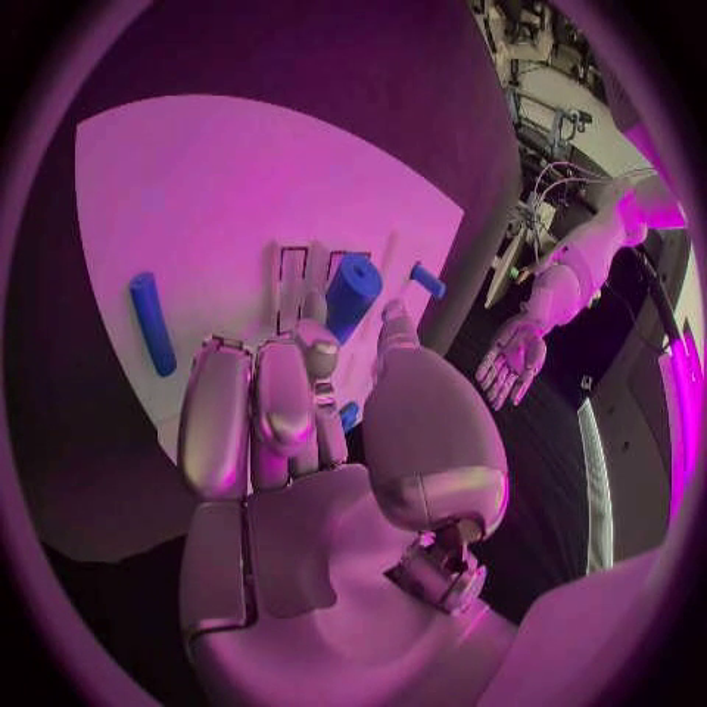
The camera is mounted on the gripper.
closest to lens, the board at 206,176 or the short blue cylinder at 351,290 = The board
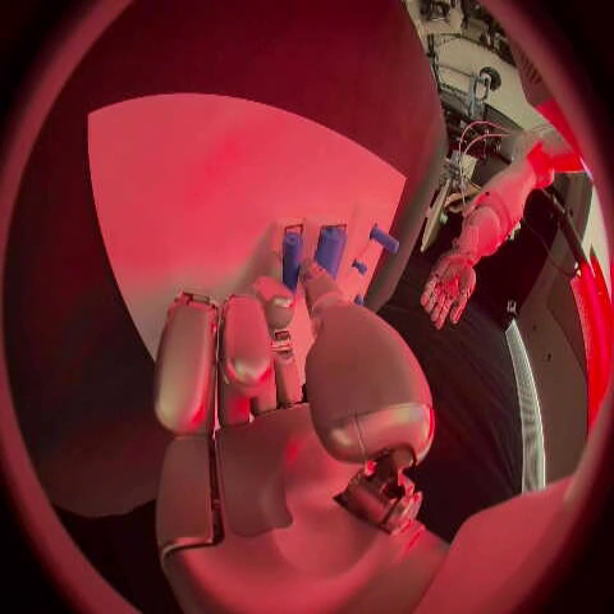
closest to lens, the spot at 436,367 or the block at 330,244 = The block at 330,244
